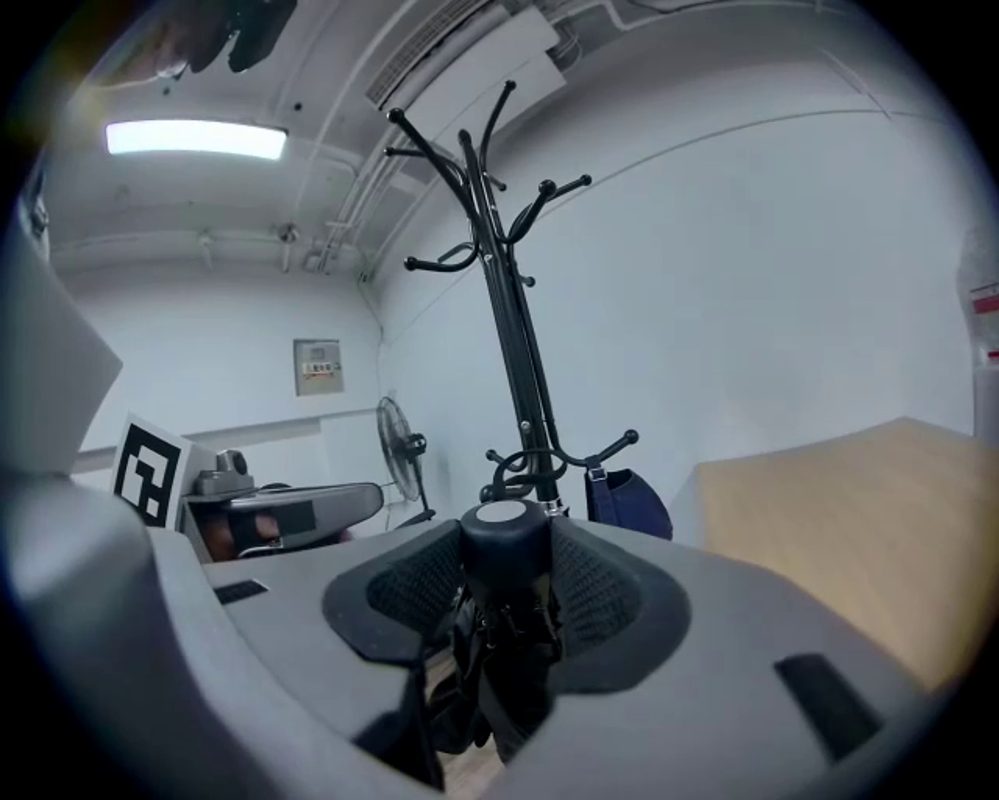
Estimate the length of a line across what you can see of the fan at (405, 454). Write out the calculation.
Physical span ≈ 29.7 cm
Edges: (385, 459), (425, 450)
Apparent span = √((425 − 385)² + (459 − 450)²) = 41 px
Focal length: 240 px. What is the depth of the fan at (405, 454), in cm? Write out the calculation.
Distance = focal length × physical span ÷ apparent span = 240 × 29.7 ÷ 41 = 173.9 cm
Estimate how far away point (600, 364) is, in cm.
108.2
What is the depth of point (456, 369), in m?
1.707
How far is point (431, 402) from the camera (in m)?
1.926
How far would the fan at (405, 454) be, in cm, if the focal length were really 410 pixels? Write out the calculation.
Distance = focal length × physical span ÷ apparent span = 410 × 29.7 ÷ 41 = 297.0 cm
